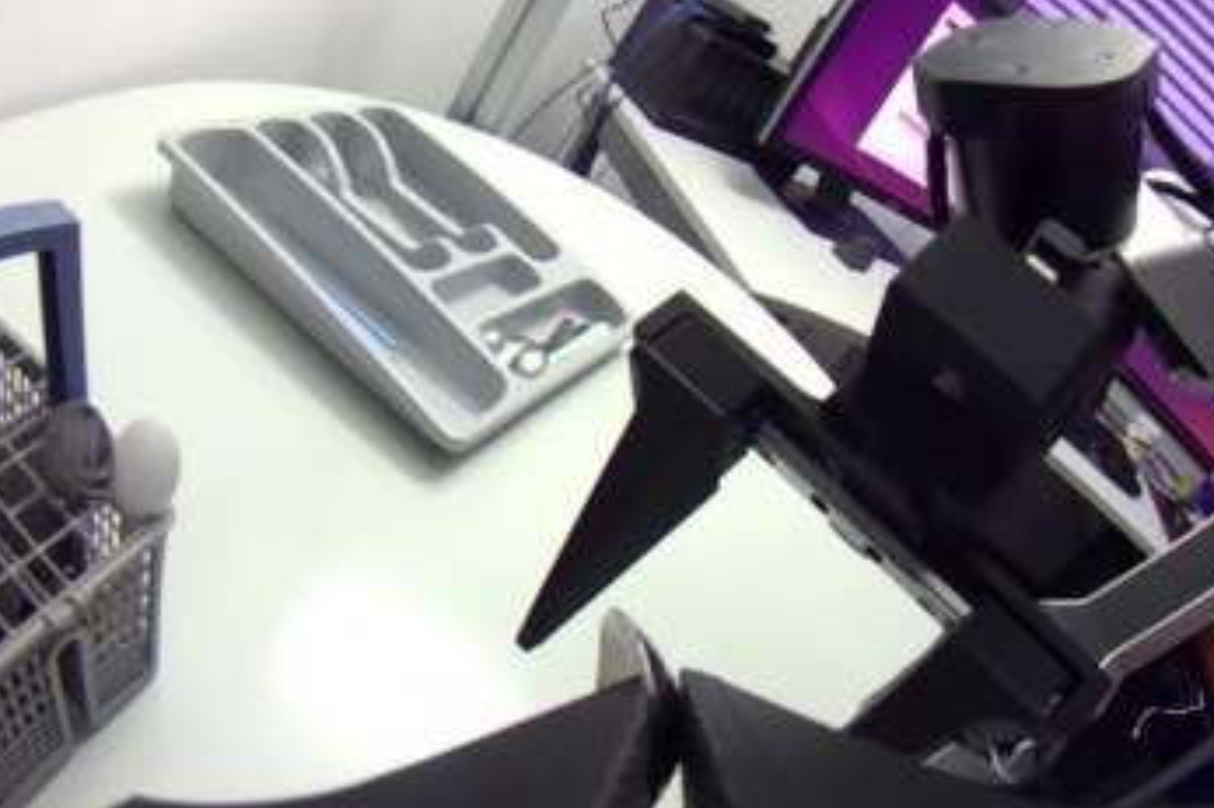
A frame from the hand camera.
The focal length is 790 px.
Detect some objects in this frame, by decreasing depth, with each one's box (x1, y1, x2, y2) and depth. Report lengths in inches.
1. gray cutlery tray: [161, 108, 630, 451], 21.4 in
2. silver spoon: [38, 402, 115, 504], 8.4 in

